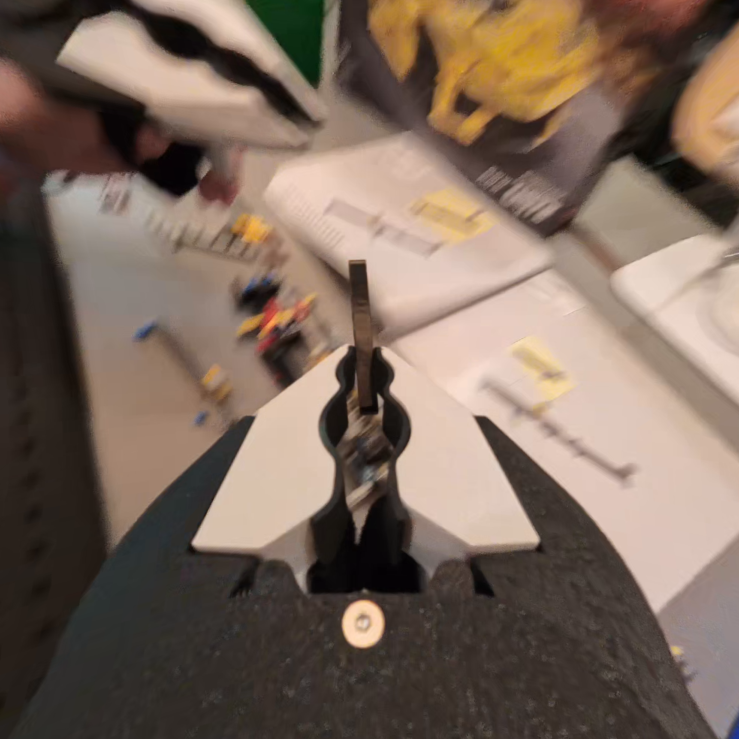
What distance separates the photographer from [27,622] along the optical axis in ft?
0.574

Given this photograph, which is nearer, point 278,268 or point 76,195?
point 278,268

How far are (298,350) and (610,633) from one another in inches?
10.47

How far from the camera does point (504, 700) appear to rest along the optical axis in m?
0.041

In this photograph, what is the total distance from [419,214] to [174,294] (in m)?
0.264

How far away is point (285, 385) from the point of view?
0.887 feet

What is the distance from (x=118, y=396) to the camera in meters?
0.263

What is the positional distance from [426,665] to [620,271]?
44.3 cm

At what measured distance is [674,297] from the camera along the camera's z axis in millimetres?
361

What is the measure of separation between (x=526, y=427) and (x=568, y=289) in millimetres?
173

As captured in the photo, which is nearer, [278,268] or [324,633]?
[324,633]

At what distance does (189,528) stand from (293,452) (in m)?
0.026

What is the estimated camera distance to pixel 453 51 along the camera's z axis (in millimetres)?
365

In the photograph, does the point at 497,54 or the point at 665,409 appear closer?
the point at 665,409

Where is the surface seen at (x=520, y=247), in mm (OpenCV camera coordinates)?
(156, -126, 365)

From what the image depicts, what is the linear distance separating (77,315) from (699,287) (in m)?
0.602

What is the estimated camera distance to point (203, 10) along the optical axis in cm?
15.9

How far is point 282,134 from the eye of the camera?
158 millimetres

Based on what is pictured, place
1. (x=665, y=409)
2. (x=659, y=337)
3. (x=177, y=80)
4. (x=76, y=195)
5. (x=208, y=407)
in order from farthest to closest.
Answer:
(x=76, y=195)
(x=659, y=337)
(x=665, y=409)
(x=208, y=407)
(x=177, y=80)

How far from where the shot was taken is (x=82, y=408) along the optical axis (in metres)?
0.252

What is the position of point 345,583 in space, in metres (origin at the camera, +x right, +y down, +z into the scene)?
(-0.016, 0.136, 0.213)

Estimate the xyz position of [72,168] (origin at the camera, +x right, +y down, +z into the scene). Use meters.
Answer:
(-0.199, -0.134, 0.238)

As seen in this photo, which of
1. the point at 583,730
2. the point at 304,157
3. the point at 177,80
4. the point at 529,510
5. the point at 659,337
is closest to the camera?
the point at 583,730
